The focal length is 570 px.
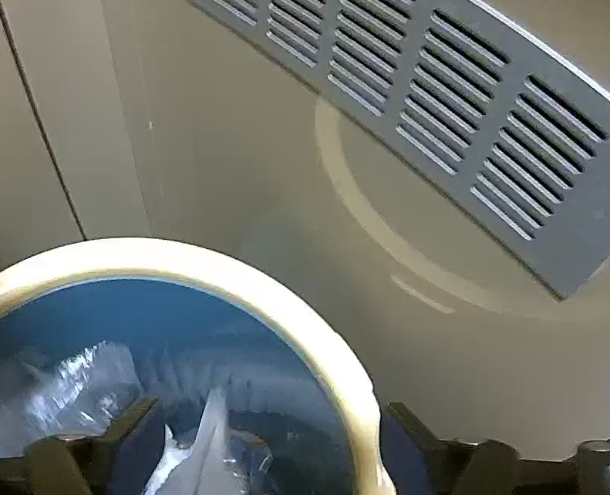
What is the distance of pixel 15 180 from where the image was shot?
415 millimetres

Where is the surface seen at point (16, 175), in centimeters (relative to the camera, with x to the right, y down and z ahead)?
(-22.5, -5.9, 41.2)

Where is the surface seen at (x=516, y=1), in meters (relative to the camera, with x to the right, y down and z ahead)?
(0.063, -0.073, 0.152)

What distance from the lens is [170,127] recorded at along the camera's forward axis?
40.3 centimetres

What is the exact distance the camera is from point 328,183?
0.293 metres

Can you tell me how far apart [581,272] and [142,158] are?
390 millimetres

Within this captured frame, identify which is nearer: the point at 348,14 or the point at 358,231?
the point at 348,14

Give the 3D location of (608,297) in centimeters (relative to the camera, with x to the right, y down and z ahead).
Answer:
(11.1, 1.7, 19.0)

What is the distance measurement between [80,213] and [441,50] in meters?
0.402

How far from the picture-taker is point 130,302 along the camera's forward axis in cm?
37.5

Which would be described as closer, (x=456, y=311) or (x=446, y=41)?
(x=446, y=41)

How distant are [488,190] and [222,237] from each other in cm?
27.4

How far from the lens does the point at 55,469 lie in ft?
0.255

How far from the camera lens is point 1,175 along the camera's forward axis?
1.308 feet

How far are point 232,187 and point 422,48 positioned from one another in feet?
0.696

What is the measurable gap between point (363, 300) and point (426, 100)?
6.28 inches

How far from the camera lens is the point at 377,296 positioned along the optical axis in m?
0.324

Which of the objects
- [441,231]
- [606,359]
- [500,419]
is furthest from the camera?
[500,419]

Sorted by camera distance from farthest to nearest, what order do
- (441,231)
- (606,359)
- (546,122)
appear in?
(441,231)
(606,359)
(546,122)

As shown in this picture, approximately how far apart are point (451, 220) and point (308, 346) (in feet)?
0.383

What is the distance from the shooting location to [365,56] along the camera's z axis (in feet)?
0.708

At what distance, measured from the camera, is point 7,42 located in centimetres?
32.7
